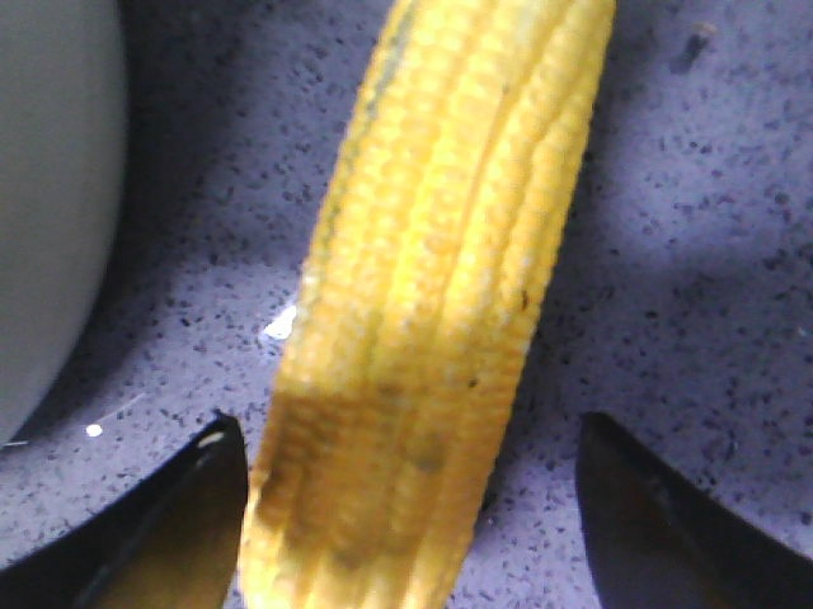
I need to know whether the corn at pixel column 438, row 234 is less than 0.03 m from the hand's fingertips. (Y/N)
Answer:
N.
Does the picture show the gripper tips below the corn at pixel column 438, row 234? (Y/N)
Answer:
Y.
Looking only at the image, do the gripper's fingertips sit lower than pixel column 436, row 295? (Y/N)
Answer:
Y.
